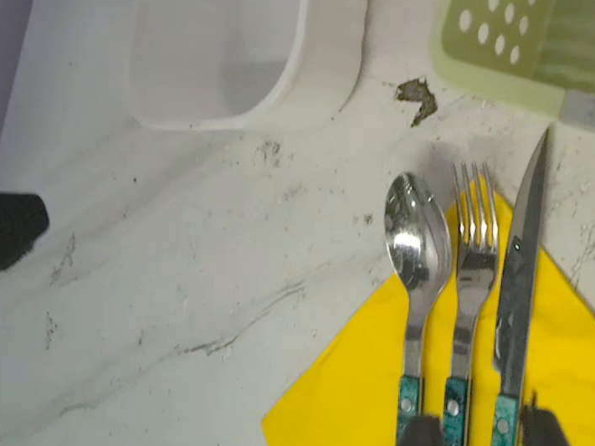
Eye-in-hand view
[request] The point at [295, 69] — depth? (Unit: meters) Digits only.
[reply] 0.31
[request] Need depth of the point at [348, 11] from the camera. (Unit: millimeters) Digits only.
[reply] 335
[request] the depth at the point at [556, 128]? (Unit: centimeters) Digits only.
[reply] 26
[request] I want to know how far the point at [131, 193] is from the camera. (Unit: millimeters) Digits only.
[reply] 520
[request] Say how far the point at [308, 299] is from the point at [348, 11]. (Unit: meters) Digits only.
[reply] 0.17
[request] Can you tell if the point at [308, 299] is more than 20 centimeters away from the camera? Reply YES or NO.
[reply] YES
